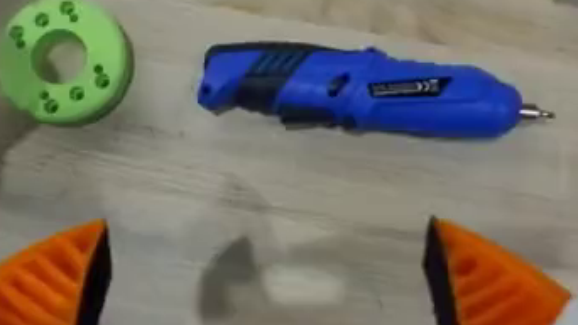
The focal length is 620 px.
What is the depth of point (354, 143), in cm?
42.2
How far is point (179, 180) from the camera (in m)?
0.425
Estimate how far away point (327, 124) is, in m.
0.411
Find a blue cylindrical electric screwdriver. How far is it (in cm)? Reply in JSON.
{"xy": [315, 85], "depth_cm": 38.8}
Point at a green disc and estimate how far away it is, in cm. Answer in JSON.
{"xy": [73, 102], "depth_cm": 41.2}
